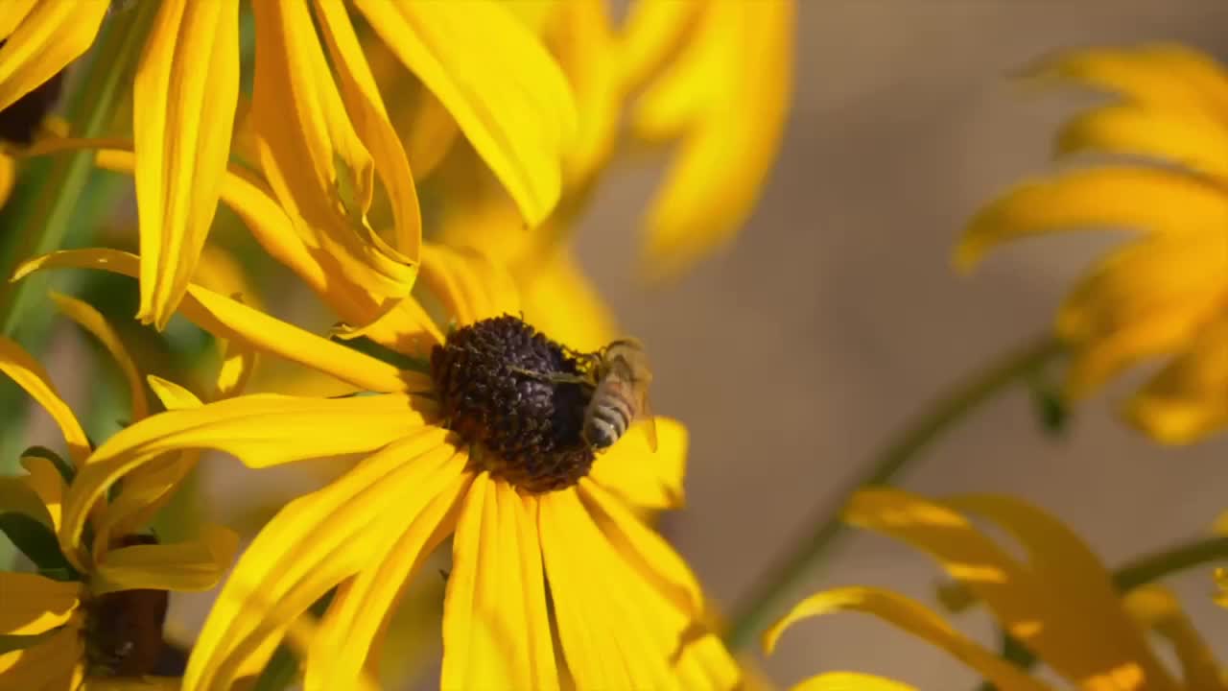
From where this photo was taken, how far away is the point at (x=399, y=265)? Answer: 19 centimeters
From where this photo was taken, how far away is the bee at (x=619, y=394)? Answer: 21 centimeters
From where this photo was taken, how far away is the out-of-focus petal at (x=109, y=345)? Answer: 19 centimeters
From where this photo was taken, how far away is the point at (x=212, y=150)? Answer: 18 centimeters
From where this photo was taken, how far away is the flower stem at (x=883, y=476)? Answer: 26 centimeters
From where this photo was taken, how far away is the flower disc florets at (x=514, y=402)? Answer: 21 centimeters
